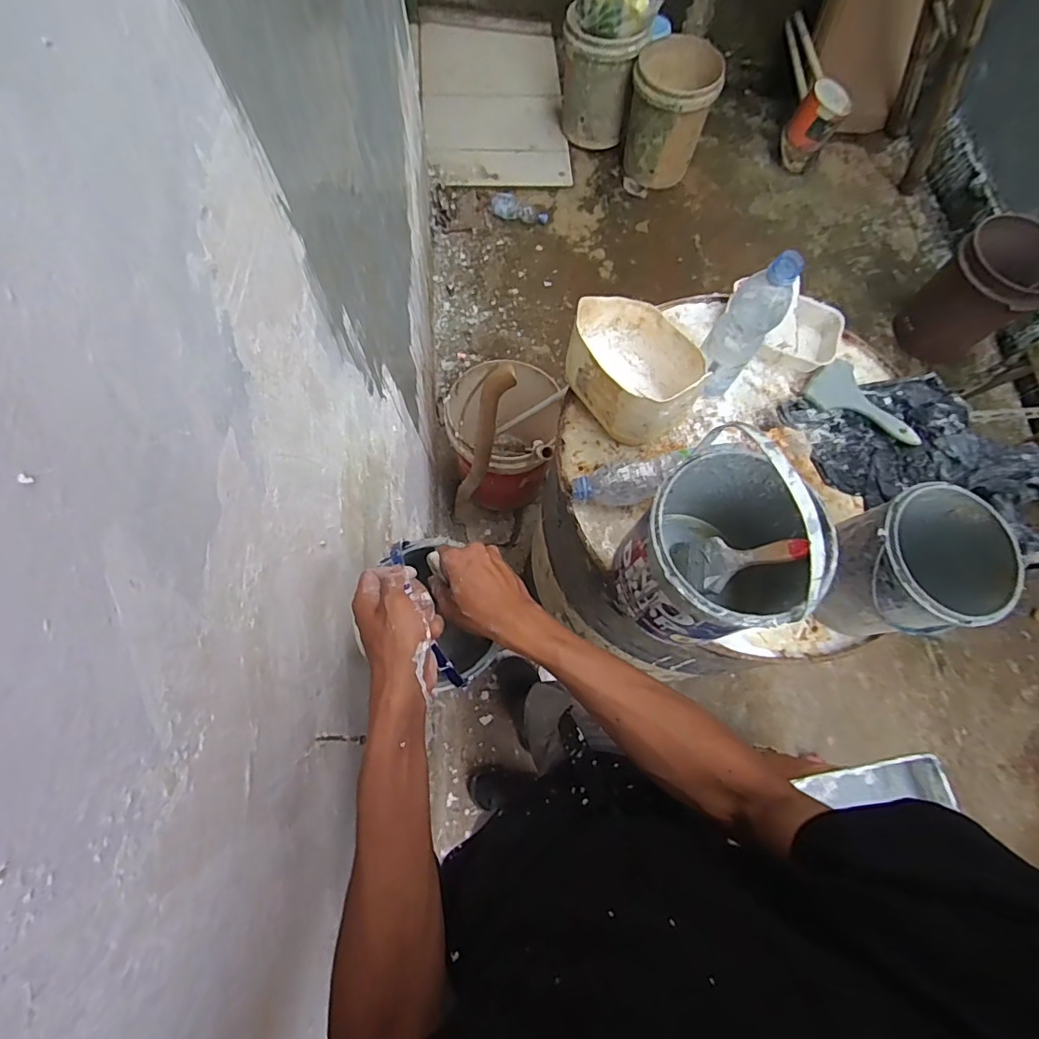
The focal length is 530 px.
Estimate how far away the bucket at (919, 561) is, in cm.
61.7
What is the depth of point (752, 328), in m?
0.662
